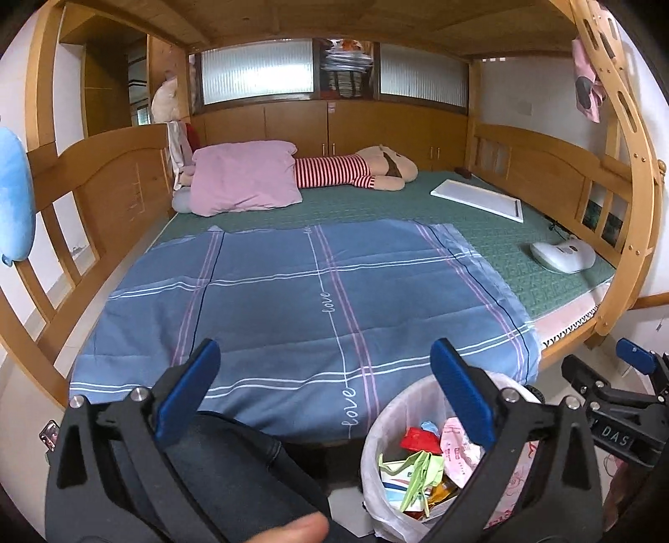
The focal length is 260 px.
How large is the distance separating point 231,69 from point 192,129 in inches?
18.81

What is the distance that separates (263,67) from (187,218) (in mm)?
1087

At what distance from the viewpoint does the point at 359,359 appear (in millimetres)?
420

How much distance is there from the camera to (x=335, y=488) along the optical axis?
47.2 cm

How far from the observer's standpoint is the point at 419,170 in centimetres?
161.9

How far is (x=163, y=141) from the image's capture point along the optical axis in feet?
3.100

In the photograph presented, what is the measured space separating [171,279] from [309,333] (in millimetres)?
417

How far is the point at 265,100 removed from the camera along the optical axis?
4.353 ft

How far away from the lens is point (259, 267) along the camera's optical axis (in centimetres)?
66.6

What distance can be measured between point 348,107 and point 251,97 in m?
0.615

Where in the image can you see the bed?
(556, 288)

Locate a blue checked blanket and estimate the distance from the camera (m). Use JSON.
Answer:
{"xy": [292, 292], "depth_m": 0.583}

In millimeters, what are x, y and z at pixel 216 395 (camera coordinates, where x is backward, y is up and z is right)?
(-356, -206, -175)

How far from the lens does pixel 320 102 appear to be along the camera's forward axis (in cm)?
134.2

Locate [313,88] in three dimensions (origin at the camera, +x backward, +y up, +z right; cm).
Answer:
(-134.0, 114.8, -6.7)

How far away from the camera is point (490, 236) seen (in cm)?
80.5

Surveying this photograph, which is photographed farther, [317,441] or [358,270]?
[358,270]

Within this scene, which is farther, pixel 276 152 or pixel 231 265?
pixel 276 152

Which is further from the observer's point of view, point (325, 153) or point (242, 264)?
point (325, 153)
